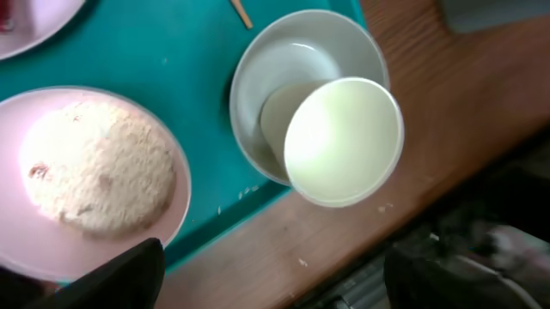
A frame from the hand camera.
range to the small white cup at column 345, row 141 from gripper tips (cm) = 9
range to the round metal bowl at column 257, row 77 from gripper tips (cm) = 15
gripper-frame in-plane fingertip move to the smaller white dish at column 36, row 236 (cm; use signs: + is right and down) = (-16, 6)
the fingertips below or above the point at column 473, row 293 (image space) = above
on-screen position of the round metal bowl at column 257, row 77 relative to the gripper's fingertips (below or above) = above
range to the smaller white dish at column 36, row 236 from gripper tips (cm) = 18
